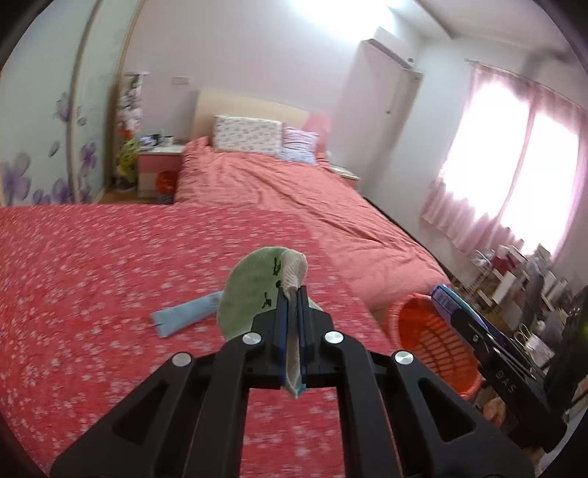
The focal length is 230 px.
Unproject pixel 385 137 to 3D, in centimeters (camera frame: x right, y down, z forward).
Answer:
(125.0, -140.2, 265.7)

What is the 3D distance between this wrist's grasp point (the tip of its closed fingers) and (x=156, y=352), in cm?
18.8

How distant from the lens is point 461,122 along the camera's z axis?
5.637ft

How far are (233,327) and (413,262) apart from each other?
3.846 ft

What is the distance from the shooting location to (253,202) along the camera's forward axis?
1.131 m

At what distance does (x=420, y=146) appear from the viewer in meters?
2.305

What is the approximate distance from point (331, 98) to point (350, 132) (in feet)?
1.661

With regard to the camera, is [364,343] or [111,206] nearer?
[364,343]

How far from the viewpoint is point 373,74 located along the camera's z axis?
80.55 inches

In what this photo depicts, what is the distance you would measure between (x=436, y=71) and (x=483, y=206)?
73.73 inches

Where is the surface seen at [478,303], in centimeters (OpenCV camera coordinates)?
(169.4, 57.6, 149.7)

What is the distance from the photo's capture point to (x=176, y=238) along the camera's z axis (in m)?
0.365

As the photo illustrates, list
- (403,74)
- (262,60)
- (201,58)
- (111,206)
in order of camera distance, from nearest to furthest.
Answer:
(111,206)
(201,58)
(262,60)
(403,74)

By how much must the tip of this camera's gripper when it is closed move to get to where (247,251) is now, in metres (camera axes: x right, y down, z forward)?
(-0.082, -0.016, 0.266)

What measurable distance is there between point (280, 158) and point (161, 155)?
3.469ft

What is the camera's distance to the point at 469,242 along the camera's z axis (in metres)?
1.763

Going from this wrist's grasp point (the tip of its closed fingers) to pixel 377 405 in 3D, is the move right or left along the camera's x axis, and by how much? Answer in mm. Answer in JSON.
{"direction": "right", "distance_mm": 21}

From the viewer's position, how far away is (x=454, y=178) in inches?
76.11

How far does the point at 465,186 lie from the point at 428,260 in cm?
139.3

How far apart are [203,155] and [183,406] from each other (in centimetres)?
173.0

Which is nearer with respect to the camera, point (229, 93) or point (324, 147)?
point (229, 93)

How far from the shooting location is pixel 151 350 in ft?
0.641

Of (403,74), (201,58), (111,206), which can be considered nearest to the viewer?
(111,206)

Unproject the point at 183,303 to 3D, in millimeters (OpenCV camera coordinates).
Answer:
(-144, 81, 264)

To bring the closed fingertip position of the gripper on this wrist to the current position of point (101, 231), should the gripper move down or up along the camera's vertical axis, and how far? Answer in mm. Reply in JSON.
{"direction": "up", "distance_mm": 53}

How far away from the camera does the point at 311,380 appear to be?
0.063 m
